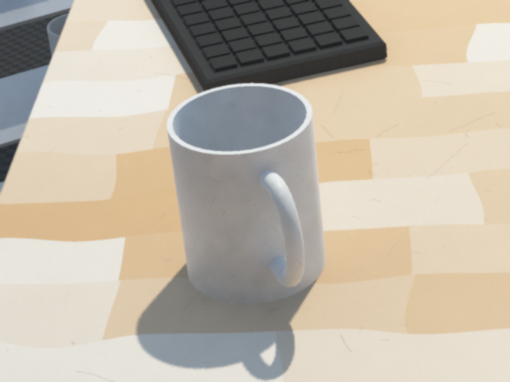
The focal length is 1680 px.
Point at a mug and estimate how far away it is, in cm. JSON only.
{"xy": [248, 192], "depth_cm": 89.1}
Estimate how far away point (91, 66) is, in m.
1.20
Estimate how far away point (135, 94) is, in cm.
115.9
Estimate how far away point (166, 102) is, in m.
1.14
